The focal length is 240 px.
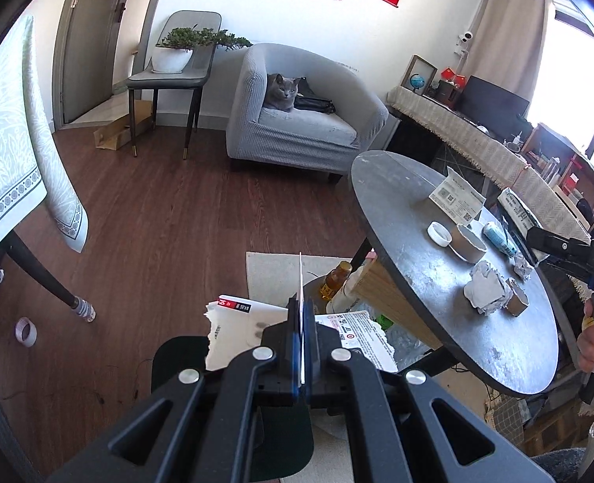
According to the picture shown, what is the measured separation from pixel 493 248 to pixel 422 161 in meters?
1.570

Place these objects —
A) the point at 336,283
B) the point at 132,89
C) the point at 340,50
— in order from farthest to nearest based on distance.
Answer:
the point at 340,50 > the point at 132,89 > the point at 336,283

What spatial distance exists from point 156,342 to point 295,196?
0.871 m

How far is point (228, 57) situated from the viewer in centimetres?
110.1

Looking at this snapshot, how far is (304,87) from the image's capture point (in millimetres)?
1179

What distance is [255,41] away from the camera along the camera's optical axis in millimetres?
1070

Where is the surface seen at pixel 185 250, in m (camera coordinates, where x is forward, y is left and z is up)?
(0.742, 0.368, -0.029)

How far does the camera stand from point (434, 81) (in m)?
1.339

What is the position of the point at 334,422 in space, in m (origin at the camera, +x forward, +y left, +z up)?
(0.395, -0.076, -0.374)

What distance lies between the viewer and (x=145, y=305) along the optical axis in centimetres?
56.9

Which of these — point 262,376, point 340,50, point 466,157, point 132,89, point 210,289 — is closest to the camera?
point 262,376

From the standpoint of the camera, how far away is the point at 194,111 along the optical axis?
96.9 centimetres

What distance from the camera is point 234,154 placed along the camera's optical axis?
1.024m

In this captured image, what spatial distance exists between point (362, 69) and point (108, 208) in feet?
5.527

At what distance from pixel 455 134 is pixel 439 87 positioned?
71.2 cm

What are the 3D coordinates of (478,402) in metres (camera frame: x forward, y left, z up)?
(0.601, -0.737, -0.652)

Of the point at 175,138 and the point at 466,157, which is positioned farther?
the point at 175,138

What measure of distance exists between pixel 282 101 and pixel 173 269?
2.513 feet

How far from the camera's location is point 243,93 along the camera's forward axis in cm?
81.2

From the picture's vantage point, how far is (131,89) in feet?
2.517

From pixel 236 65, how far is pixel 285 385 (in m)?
1.610

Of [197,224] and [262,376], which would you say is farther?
[197,224]
